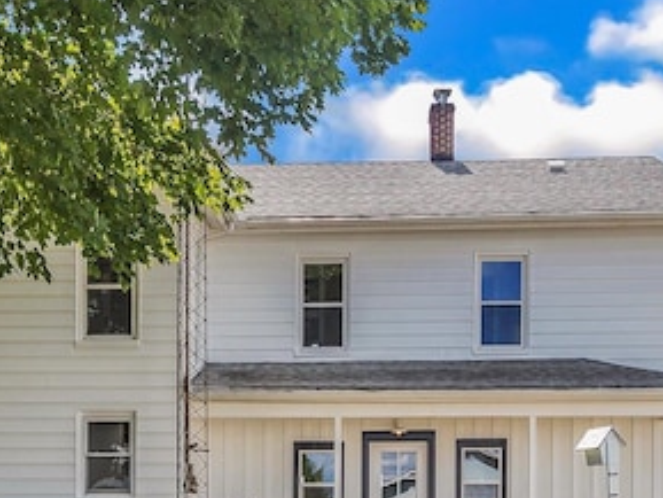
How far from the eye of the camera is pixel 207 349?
12776mm

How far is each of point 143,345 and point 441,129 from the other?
25.7ft

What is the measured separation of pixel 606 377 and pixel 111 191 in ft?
24.3

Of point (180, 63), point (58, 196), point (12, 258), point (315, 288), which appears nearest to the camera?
point (180, 63)

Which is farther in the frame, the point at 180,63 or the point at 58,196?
the point at 58,196

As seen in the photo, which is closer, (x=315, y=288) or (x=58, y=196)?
(x=58, y=196)

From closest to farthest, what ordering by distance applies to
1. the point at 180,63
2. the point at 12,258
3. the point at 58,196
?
the point at 180,63, the point at 58,196, the point at 12,258

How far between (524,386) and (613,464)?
4.31 meters

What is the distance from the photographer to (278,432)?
12094 millimetres

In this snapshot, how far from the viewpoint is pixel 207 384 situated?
11234 mm

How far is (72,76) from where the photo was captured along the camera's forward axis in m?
7.95

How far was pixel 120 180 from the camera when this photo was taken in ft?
28.4

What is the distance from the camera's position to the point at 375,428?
478 inches

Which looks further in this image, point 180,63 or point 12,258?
point 12,258

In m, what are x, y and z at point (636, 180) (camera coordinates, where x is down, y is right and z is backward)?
(-1.17, 5.36, -13.77)

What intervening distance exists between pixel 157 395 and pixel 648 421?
754 centimetres

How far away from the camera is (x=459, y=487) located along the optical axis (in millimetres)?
11894

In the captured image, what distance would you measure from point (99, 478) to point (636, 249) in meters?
8.90

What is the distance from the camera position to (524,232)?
41.7 ft

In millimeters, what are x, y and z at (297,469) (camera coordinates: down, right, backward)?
(3472, -535, -11999)

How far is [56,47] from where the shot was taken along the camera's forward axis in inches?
299

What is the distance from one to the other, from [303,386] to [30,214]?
4.31 m

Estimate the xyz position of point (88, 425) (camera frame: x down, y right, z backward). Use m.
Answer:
(2.49, -3.39, -10.81)
